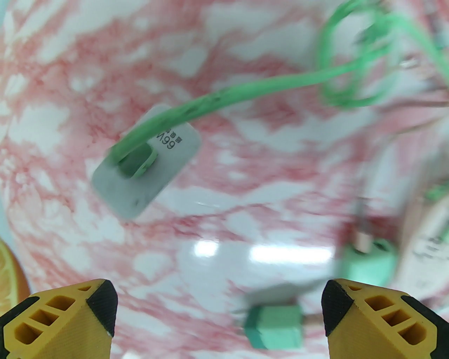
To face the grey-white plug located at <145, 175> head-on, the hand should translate two centimetres left and four centimetres up.
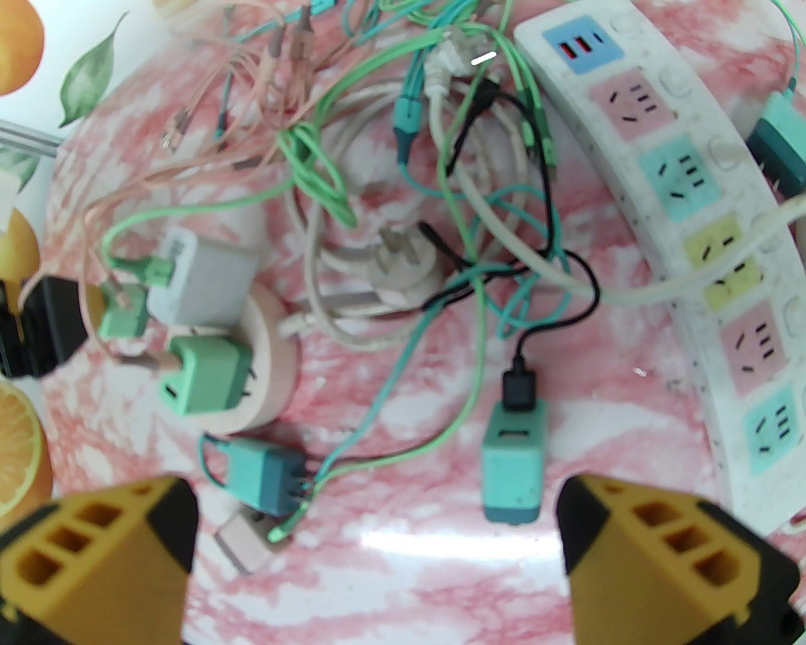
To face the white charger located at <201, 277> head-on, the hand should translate nine centimetres left and zero centimetres up.
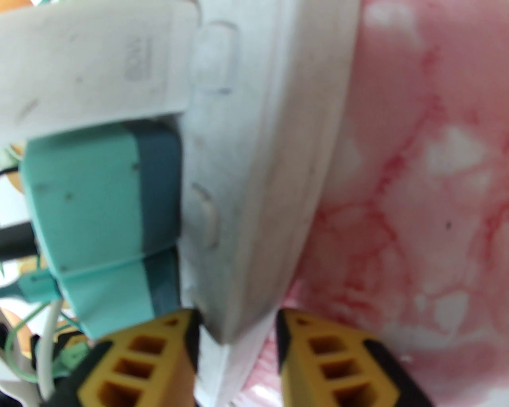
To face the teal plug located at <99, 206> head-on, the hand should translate four centimetres left and five centimetres up.
